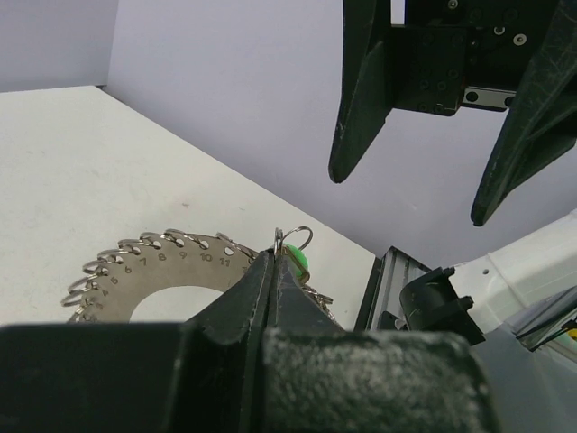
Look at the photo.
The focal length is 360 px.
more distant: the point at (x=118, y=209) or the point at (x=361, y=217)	the point at (x=361, y=217)
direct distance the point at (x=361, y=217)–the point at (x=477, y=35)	55.3 cm
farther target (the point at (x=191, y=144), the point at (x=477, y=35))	the point at (x=191, y=144)
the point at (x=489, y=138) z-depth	58.4 cm
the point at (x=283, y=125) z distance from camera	70.4 cm
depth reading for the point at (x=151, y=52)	74.4 cm
